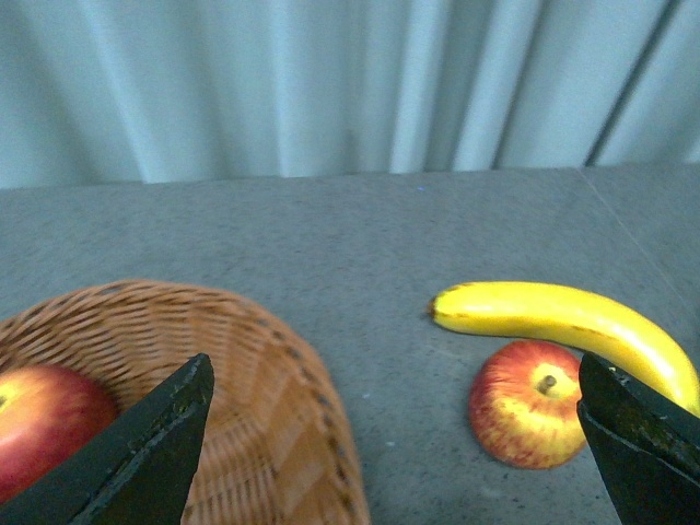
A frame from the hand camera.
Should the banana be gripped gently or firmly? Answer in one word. Gently
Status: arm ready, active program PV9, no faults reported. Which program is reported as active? The active program is PV9.
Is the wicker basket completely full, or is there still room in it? There is still room in the basket.
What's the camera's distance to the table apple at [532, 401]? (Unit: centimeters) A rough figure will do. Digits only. 24
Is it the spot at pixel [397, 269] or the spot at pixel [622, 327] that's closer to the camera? spot at pixel [622, 327]
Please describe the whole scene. A grey table holds a yellow banana and a red and yellow apple on the right, with a wicker basket on the left that has another red fruit in it. Two dark gripper fingers reach in from the lower edges of the photo. A pale curtain hangs behind the table.
